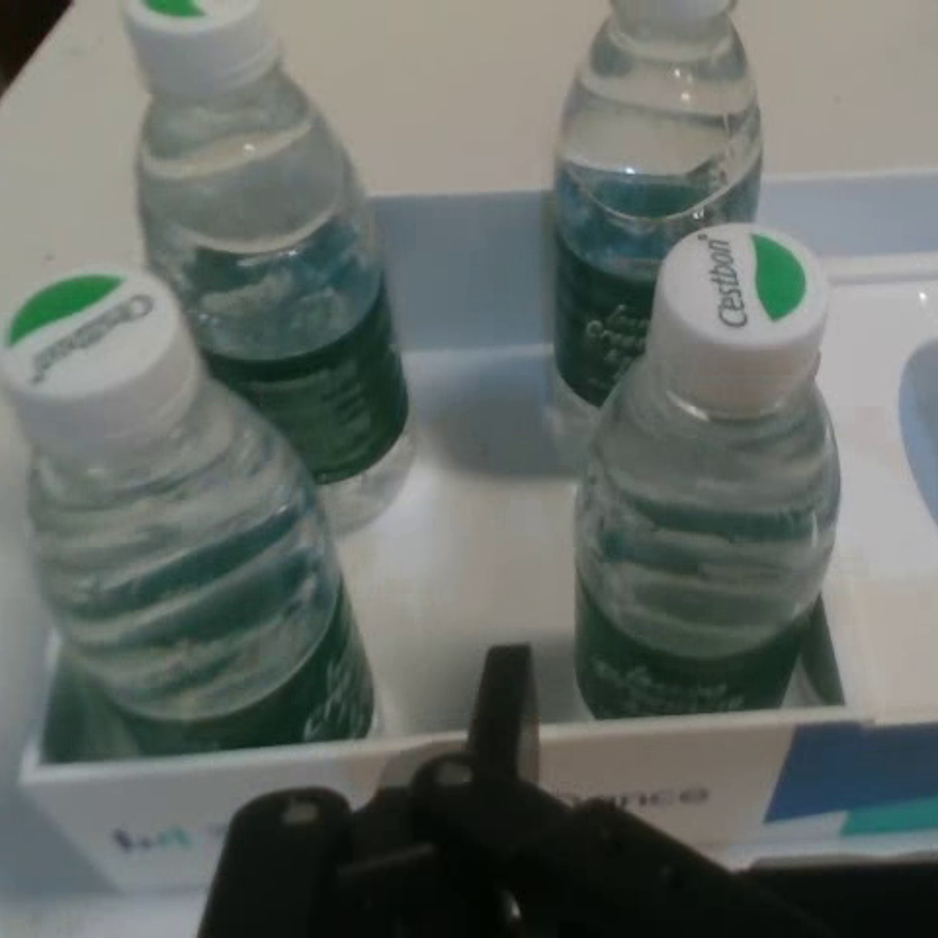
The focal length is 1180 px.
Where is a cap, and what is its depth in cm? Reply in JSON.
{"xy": [735, 333], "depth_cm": 20.6}
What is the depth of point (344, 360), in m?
0.333
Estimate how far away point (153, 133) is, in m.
0.282
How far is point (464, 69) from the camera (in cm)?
56.3
